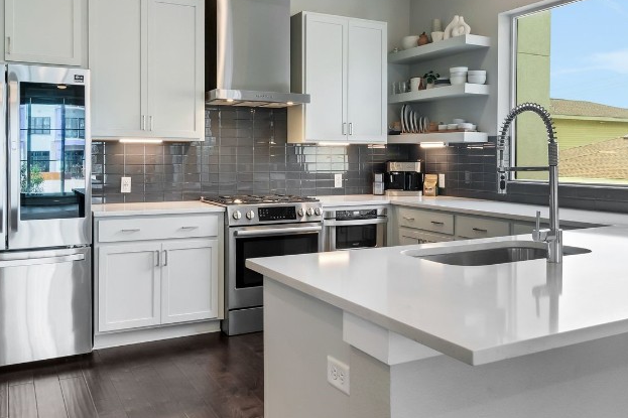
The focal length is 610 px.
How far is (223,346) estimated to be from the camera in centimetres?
397

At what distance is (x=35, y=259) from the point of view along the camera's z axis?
3604mm

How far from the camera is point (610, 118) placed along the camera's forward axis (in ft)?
12.5

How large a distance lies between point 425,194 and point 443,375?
151 inches

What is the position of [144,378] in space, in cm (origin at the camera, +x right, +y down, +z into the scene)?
(-93, 93, 343)

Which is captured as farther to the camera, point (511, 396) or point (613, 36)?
point (613, 36)

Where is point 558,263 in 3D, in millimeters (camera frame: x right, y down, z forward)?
(762, 168, 1879)

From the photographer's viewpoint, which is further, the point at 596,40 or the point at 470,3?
the point at 470,3

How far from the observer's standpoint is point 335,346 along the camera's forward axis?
162 cm

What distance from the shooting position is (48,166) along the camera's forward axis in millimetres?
3588

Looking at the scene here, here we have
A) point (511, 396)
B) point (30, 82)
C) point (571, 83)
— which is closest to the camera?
point (511, 396)

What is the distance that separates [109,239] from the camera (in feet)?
12.6

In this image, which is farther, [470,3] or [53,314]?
[470,3]

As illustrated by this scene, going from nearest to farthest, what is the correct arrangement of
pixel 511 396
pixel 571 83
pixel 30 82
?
pixel 511 396
pixel 30 82
pixel 571 83

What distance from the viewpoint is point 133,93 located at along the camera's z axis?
4121 millimetres

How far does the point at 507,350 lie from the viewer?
3.67 feet

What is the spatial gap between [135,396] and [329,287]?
201 centimetres

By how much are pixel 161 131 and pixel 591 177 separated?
292 centimetres

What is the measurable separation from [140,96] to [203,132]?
506 mm

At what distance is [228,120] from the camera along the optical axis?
188 inches

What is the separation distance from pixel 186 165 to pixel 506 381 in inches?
136

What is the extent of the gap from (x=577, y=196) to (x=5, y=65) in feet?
11.7

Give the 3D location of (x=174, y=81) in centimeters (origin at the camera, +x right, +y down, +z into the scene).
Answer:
(-97, -90, 425)
